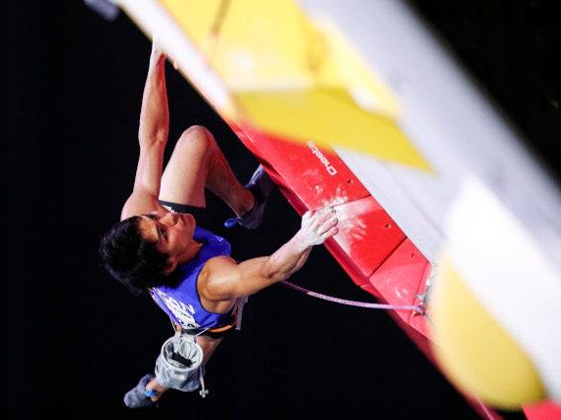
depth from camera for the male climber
9.8 ft
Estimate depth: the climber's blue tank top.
9.8 ft
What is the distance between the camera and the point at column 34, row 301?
11.1 ft
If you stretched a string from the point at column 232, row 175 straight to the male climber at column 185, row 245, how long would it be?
1.3 ft
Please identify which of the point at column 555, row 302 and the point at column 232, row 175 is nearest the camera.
the point at column 555, row 302
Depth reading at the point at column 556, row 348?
5.4 ft
